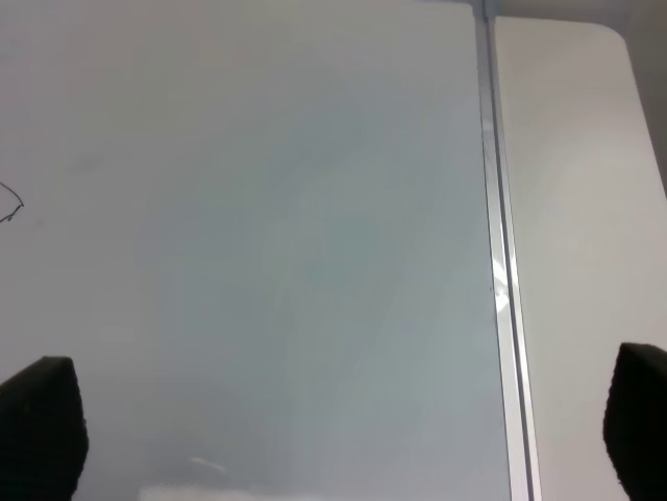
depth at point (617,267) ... 19 in
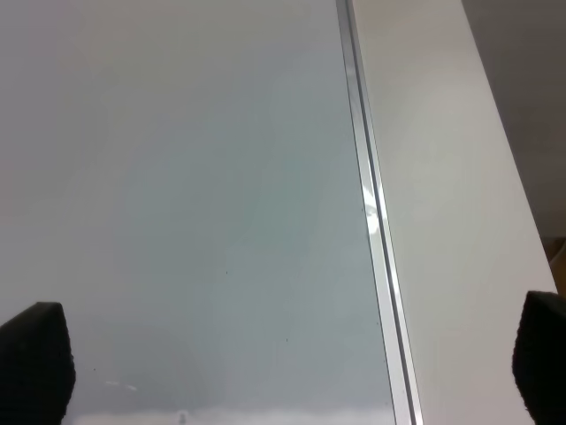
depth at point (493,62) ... 30 in
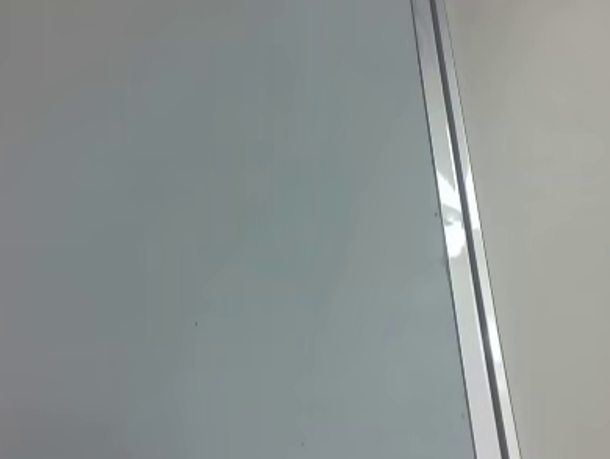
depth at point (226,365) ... 15 in
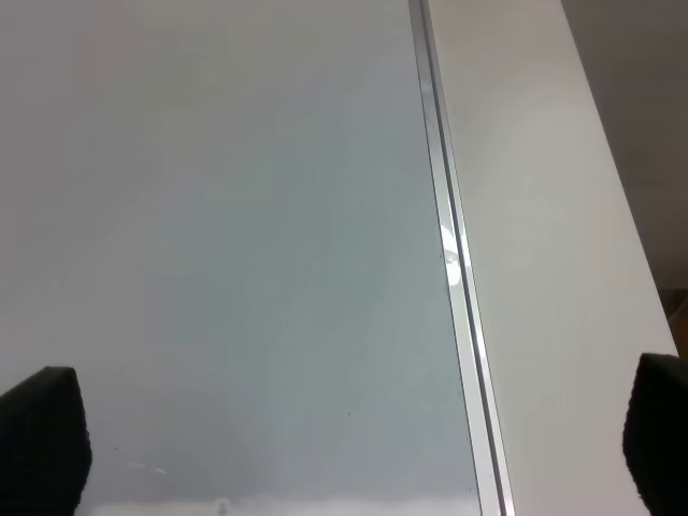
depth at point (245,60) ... 21 in
